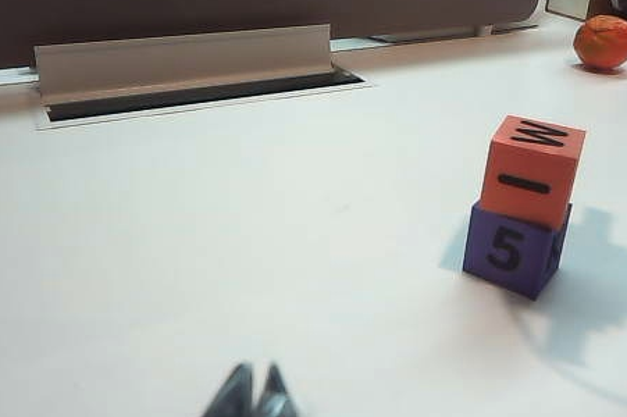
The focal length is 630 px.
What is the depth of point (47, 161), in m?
0.559
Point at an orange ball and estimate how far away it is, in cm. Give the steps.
Position in the image: (605, 41)
Opposite edges: (604, 15), (604, 68)
Span in pixels = 68 − 15 = 53 px
Real span ≈ 7.1 cm
Distance from the camera = focal length × real span ÷ span in pixels = 630 × 7.1 ÷ 53 = 84.4 cm
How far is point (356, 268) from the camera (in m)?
0.431
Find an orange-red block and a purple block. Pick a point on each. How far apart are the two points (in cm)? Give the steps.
Orange-red block: pixel (534, 154), depth ≈ 37.8 cm
Purple block: pixel (509, 252), depth ≈ 40.8 cm
Gap across the image ≈ 6.4 cm
Depth gap = 40.8 − 37.8 = 3.0 cm
Total distance = √(gap across the image² + depth gap²) = √(6.4² + 3.0²) = 7.1 cm
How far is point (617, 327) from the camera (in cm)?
38.6
